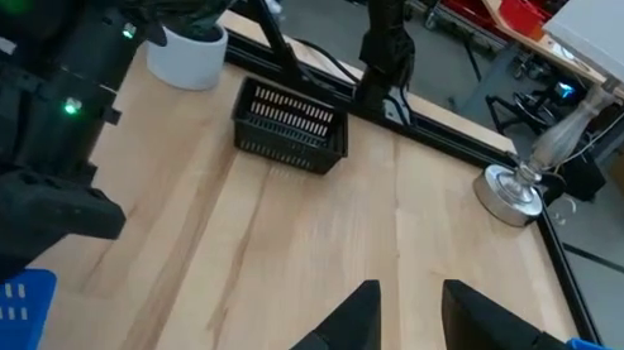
<question>by how far is the blue basket seen at (x=5, y=313) above or below the gripper axis in the wrist cam image
No need to be exact.</question>
<answer>down 11cm</answer>
<question>What's the z-distance of the blue basket seen at (x=5, y=313) from the camera? No need to be exact.</question>
<answer>30cm</answer>
<question>In which lateral direction, left or right, does the blue basket seen at (x=5, y=313) sit relative to the gripper?</question>
<answer>left</answer>
